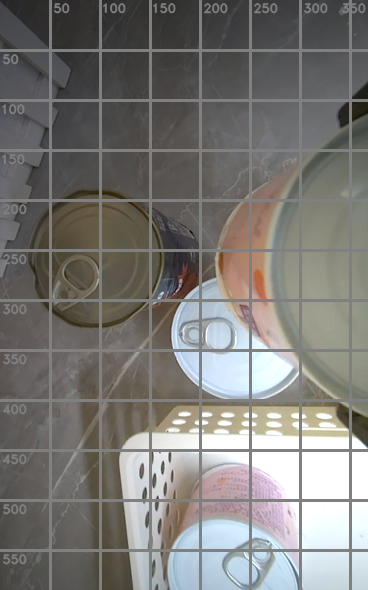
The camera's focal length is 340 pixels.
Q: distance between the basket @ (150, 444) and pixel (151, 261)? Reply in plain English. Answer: Somewhere around 10.7 centimeters.
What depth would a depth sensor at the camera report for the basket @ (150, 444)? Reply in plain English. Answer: I'd estimate 20.2 centimeters.
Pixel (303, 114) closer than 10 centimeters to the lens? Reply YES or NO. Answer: NO
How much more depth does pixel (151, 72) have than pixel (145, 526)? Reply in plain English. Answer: Pixel (151, 72) is 5.4 centimeters farther back.
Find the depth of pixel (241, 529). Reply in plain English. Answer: 21.7 centimeters or so.
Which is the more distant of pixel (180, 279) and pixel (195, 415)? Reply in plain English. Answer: pixel (195, 415)
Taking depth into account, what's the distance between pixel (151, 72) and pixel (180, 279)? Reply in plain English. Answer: I get 18.7 centimeters.
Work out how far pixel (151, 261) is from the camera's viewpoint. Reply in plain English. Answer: The camera is 17.0 centimeters from pixel (151, 261).
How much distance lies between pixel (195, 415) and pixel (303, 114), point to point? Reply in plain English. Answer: 23.1 centimeters or so.
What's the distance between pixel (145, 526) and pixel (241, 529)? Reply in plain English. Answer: Roughly 5.4 centimeters.
